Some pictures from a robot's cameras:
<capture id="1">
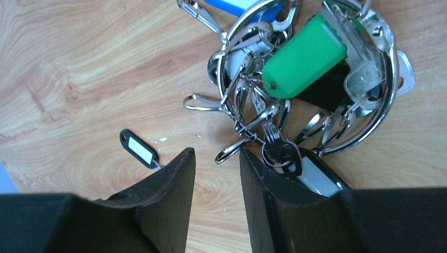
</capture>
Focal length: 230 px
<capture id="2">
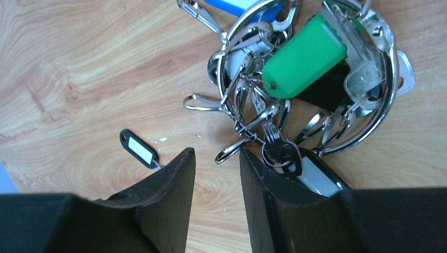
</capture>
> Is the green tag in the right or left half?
right
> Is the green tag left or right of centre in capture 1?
right
